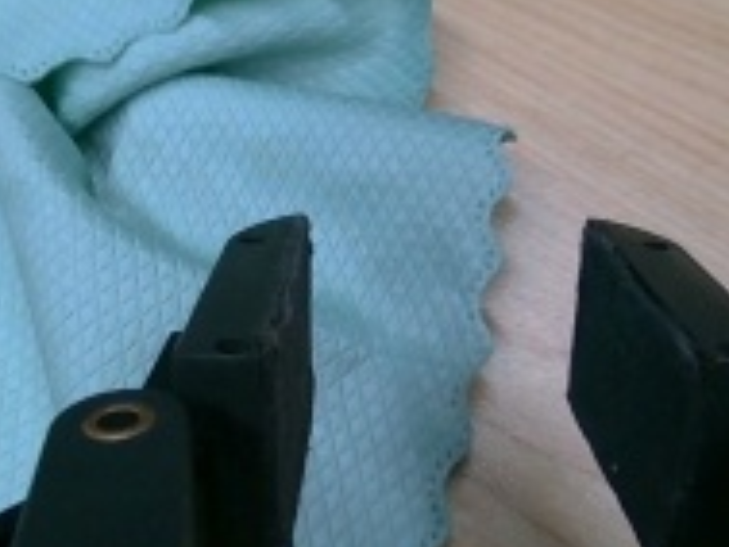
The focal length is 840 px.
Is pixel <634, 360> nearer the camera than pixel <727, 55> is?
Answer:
Yep
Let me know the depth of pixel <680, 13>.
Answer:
0.167 meters
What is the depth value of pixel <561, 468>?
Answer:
0.130 meters
